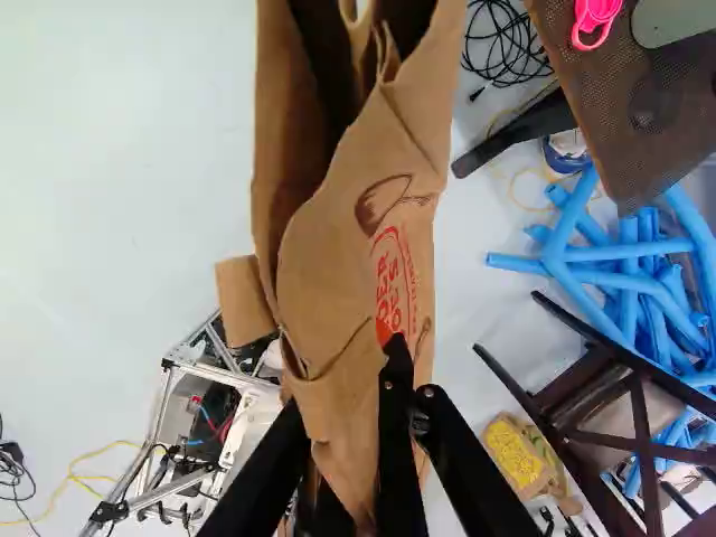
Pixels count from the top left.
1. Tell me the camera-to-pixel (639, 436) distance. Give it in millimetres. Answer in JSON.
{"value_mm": 621}
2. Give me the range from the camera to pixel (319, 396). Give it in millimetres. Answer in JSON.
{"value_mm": 95}
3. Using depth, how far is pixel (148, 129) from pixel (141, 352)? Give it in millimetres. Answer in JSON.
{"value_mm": 920}
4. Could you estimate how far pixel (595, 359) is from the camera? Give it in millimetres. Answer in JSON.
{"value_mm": 857}
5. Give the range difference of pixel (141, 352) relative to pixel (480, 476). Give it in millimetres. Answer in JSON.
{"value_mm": 1079}
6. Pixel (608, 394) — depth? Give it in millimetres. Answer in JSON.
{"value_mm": 780}
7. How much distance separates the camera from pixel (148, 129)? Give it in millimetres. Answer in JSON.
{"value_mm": 897}
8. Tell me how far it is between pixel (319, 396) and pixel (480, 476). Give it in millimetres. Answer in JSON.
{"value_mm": 61}
